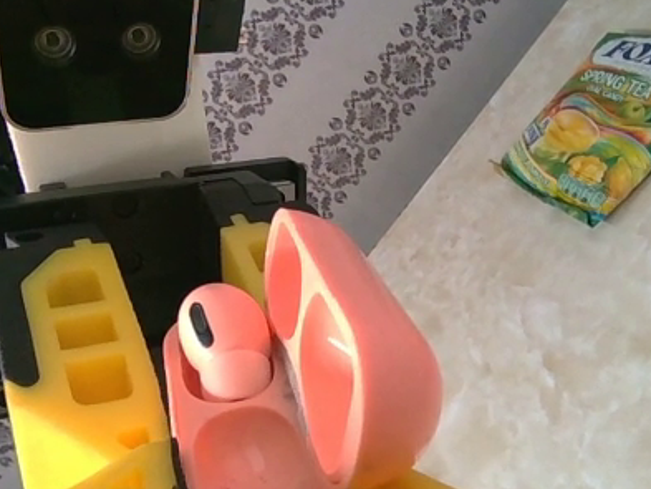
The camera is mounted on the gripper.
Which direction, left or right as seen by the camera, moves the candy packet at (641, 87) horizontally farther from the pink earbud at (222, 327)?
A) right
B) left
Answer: A
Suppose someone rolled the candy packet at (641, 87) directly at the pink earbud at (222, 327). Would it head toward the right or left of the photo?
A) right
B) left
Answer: B
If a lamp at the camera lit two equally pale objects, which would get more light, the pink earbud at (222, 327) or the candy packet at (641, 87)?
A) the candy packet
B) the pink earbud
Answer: B
